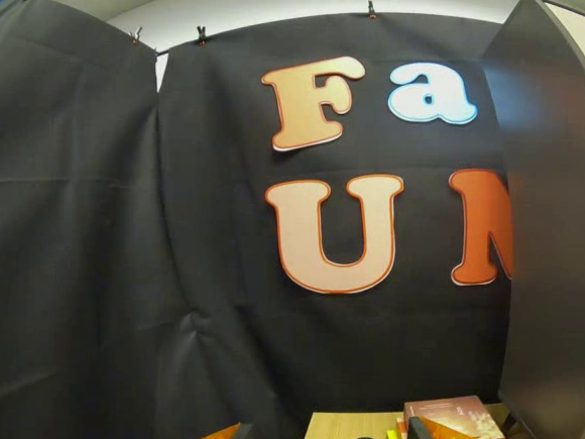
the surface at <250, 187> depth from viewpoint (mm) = 855
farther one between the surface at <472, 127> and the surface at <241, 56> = surface at <241, 56>
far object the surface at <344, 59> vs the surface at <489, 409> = surface at <344, 59>
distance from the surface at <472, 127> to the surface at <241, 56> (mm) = 697
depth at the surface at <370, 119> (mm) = 796
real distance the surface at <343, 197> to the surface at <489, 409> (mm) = 736
